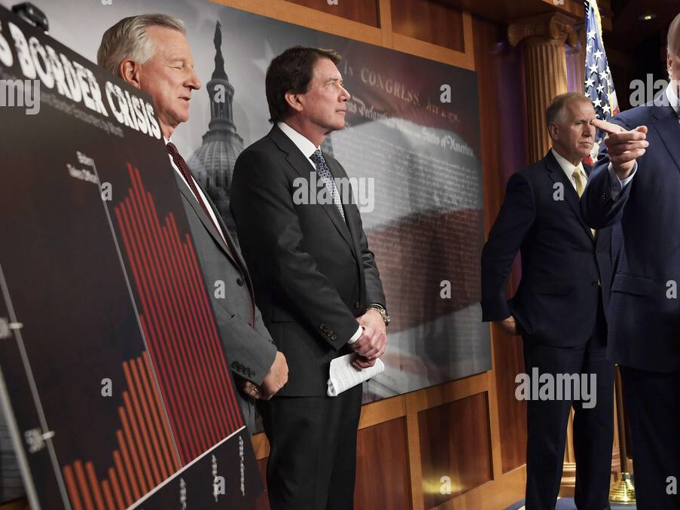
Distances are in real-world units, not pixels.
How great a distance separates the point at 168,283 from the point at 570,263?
269 cm

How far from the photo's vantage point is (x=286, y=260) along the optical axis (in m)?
2.58

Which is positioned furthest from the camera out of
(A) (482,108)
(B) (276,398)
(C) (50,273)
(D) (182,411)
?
(A) (482,108)

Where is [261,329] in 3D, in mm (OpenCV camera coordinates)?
(-214, 203, 2379)

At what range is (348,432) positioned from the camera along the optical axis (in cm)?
279

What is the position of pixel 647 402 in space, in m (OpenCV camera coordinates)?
(0.78, 0.37, 2.23)

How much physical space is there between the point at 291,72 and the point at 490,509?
281cm

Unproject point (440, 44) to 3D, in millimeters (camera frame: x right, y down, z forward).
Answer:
(535, -1113, 4584)

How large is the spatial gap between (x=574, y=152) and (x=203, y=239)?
2.28 metres

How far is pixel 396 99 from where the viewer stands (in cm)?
409

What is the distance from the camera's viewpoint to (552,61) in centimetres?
506

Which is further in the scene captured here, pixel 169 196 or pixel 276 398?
pixel 276 398

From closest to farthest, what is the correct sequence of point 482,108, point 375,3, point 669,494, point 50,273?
point 50,273 → point 669,494 → point 375,3 → point 482,108

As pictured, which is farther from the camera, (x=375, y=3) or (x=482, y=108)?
(x=482, y=108)

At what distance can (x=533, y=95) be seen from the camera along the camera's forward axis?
16.6 feet

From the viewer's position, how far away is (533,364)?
3.78 meters

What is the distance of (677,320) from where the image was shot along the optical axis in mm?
2180

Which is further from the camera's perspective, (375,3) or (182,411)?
(375,3)

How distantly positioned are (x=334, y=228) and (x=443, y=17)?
7.36 feet

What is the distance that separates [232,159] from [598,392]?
190cm

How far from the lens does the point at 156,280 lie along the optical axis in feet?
4.41

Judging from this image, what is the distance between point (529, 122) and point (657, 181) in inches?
117

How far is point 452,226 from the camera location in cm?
452
